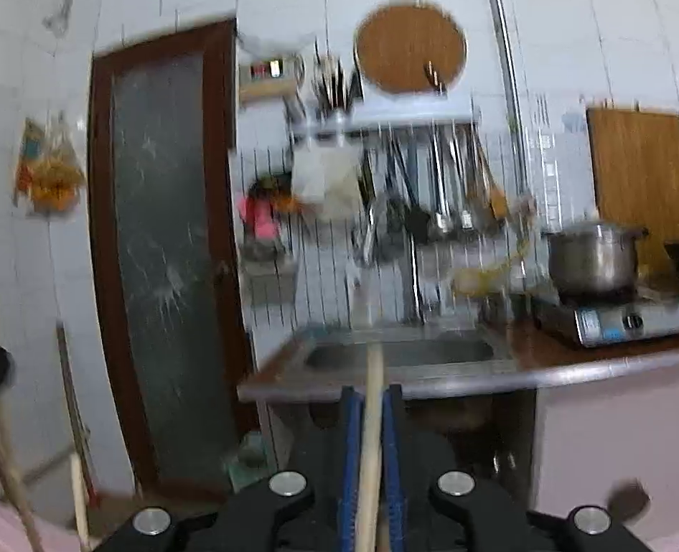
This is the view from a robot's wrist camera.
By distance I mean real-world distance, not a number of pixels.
the spot at [29, 62] → the spot at [570, 471] length: 2.32m
the spot at [29, 62] depth from viewpoint: 1.34m
depth reading for the spot at [570, 471]: 0.84m
the spot at [205, 370] depth (from camera): 1.54m
range the spot at [513, 384] to the spot at [205, 370]: 1.12m
